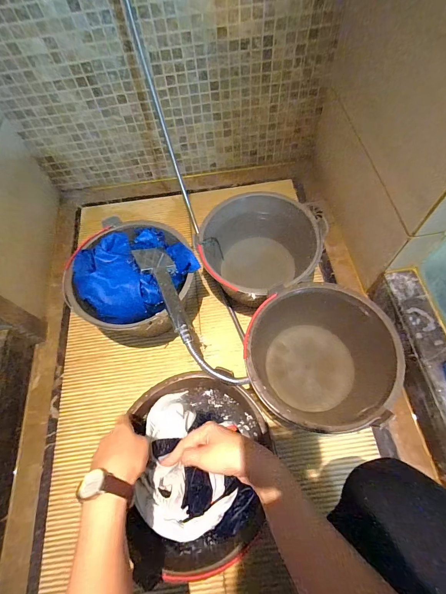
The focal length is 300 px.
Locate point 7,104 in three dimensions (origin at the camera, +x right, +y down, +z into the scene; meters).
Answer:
(-0.555, -0.495, 0.763)

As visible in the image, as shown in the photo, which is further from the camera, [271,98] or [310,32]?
[271,98]

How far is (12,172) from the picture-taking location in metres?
0.790

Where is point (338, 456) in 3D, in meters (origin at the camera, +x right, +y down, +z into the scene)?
(0.245, 0.337, 0.626)

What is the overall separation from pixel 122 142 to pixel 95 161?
0.402 ft

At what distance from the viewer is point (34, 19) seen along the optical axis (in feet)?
2.046

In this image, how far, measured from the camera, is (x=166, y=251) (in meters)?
0.695

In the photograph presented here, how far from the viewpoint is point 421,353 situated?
0.623 m

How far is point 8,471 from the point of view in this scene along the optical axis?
25.23 inches

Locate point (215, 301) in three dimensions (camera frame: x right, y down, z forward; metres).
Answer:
(-0.020, 0.012, 0.815)

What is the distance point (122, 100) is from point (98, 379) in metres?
0.736

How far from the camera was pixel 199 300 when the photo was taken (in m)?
0.815

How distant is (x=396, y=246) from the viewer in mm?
639

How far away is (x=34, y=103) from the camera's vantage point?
77.4cm

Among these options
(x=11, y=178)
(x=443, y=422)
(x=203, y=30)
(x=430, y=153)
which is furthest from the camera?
(x=11, y=178)

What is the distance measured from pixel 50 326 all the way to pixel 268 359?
600 millimetres

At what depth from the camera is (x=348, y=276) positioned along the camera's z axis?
2.824 feet

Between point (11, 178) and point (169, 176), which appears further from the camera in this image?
point (169, 176)

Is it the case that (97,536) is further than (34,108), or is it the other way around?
(34,108)

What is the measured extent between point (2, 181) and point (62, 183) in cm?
26.4

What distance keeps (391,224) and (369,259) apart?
5.42 inches

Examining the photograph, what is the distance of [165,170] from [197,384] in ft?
2.493

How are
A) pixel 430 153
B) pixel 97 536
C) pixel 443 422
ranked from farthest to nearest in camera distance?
1. pixel 443 422
2. pixel 430 153
3. pixel 97 536
